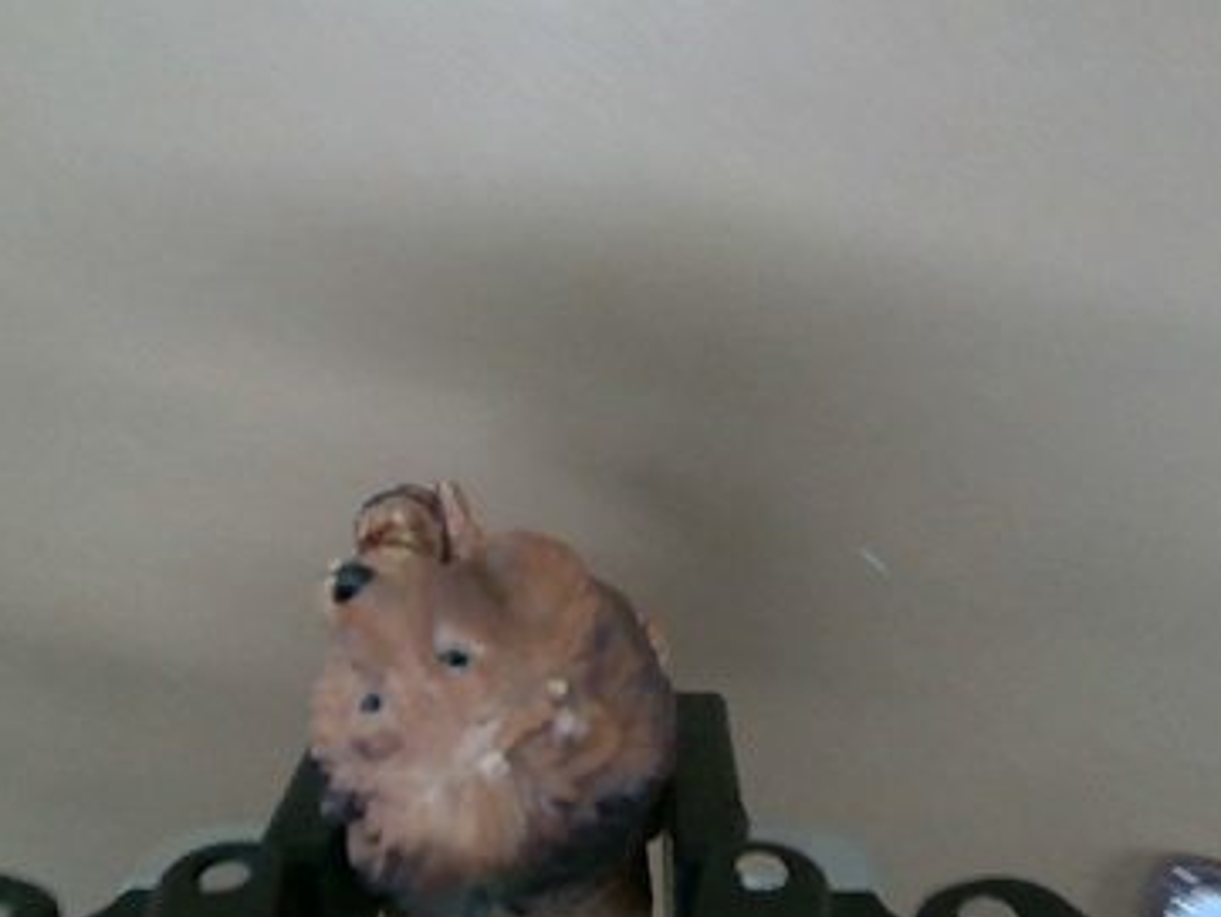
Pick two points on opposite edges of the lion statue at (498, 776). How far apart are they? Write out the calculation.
Real size ≈ 3.2 cm
Opposite edges: (326, 776), (667, 776)
Size in pixels = 667 - 326 = 341 px
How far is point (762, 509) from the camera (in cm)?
28.2
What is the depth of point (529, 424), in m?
0.280
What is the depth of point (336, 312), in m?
0.277
